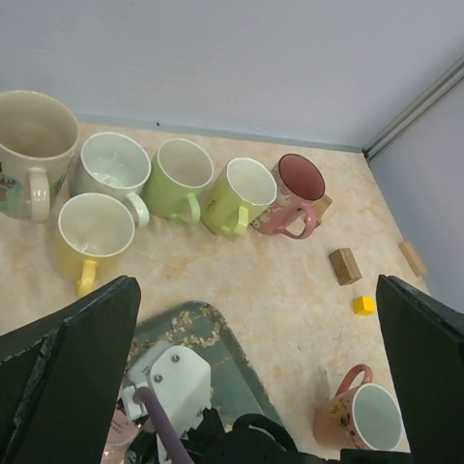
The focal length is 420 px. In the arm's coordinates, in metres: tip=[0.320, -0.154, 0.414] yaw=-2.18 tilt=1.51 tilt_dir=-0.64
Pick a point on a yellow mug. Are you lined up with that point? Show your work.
Yellow mug: pixel (97, 224)
Where the gripper would land if it went straight down: (71, 450)
Error right in the picture ~ -0.042 m (measured parallel to the ground, though from here the point appears right of the landing spot)
Error up in the picture ~ 0.221 m
Picture right, in the arm's axes = (cos(yaw), sin(yaw)) = (cos(-2.18), sin(-2.18)) = (-0.572, -0.820)
Picture up, in the arm's axes = (-sin(yaw), cos(yaw)) = (0.820, -0.572)
Move = error right * picture right + error up * picture up = -0.042 * (-0.572, -0.820) + 0.221 * (0.820, -0.572) = (0.205, -0.092) m
Goal = tip + move = (0.320, -0.154) + (0.205, -0.092) = (0.525, -0.246) m
Length of the move = sqrt(0.205**2 + (-0.092)**2) = 0.225 m
Lined up (within 0.02 m)? 0.225 >= 0.02, so no
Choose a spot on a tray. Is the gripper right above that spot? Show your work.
Tray: pixel (190, 326)
Where the gripper would land if it went straight down: (71, 450)
Error right in the picture ~ 0.112 m
Error up in the picture ~ 0.159 m
Picture right, in the arm's axes = (cos(yaw), sin(yaw)) = (cos(-2.18), sin(-2.18)) = (-0.572, -0.820)
Picture up, in the arm's axes = (-sin(yaw), cos(yaw)) = (0.820, -0.572)
Move = error right * picture right + error up * picture up = 0.112 * (-0.572, -0.820) + 0.159 * (0.820, -0.572) = (0.066, -0.183) m
Goal = tip + move = (0.320, -0.154) + (0.066, -0.183) = (0.386, -0.337) m
Length of the move = sqrt(0.066**2 + (-0.183)**2) = 0.195 m
Lined up (within 0.02 m)? 0.195 >= 0.02, so no
